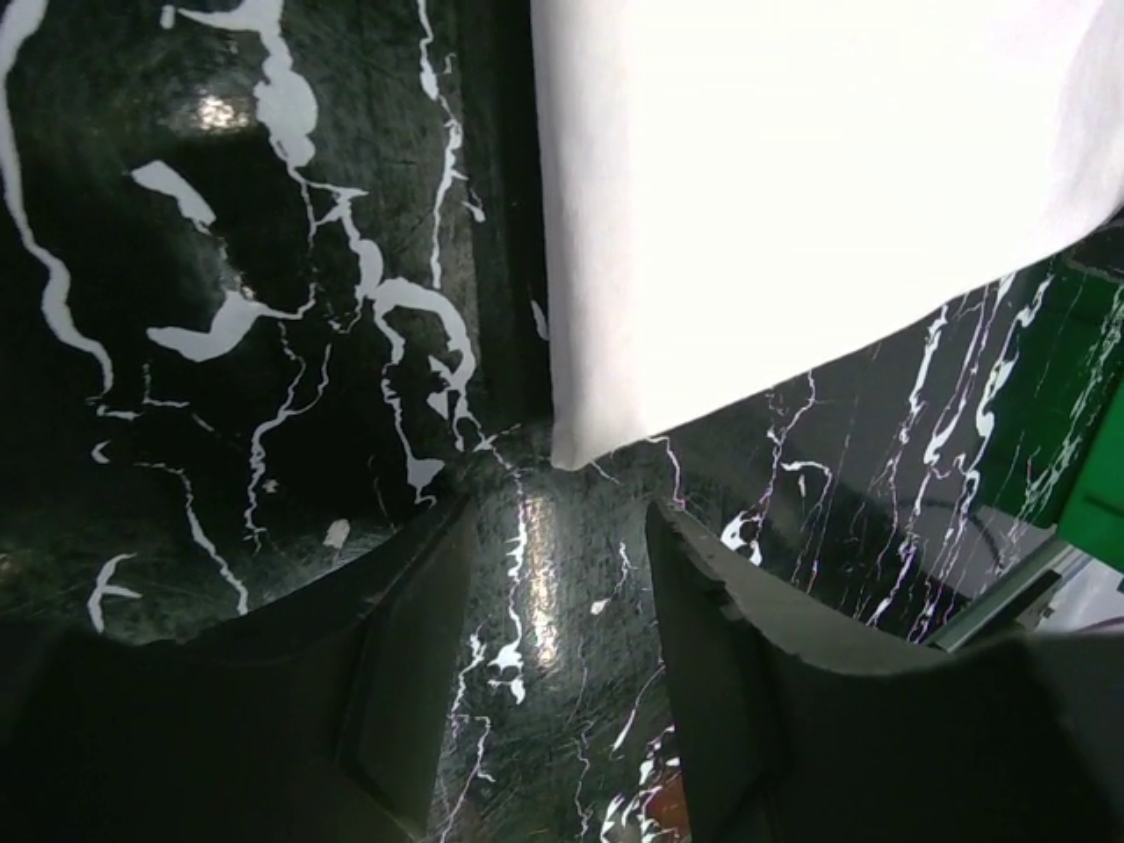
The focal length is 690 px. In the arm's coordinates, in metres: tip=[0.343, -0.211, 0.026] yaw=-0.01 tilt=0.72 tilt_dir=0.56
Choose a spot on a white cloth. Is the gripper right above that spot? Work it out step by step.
White cloth: at (782, 176)
Going straight down, the gripper lands at: (518, 486)
Offset right in the image ≈ 0.064 m
Offset up in the image ≈ 0.066 m
Image right, in the arm's axes = (cos(yaw), sin(yaw)) = (cos(-0.01), sin(-0.01)) = (1.000, -0.010)
Image up, in the arm's axes = (-sin(yaw), cos(yaw)) = (0.010, 1.000)
Move = offset right · image right + offset up · image up = 0.064 · (1.000, -0.010) + 0.066 · (0.010, 1.000) = (0.065, 0.065) m
Goal = tip + move = (0.343, -0.211) + (0.065, 0.065) = (0.408, -0.146) m
Length of the move = √(0.065² + 0.065²) = 0.092 m
Lined up (within 0.02 m)? 0.092 ≥ 0.02, so no
